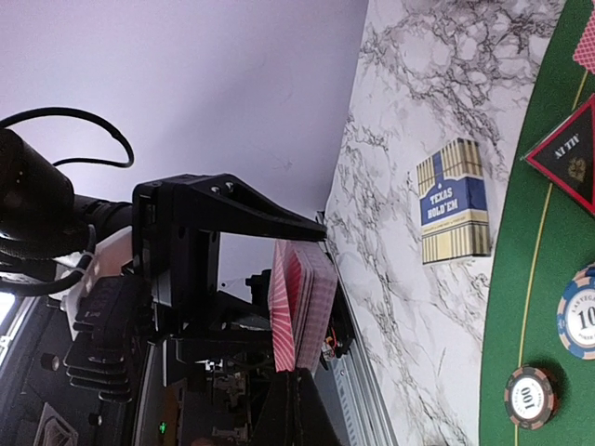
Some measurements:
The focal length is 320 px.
The surface at x=158, y=30 appears at a camera distance of 45.5cm.
The estimated depth of the surface at x=372, y=348 from the camera is 37.2cm.
The surface at x=250, y=20 appears at a camera distance of 46.6cm.
Seen from the camera, the surface at x=52, y=430 lies at a depth of 199.8cm.
Relative to the camera, the surface at x=100, y=134 sits at a depth of 54.9cm.
The camera sees the surface at x=184, y=290 at a depth of 17.9cm.
The surface at x=241, y=431 sits 256.0cm from the camera.
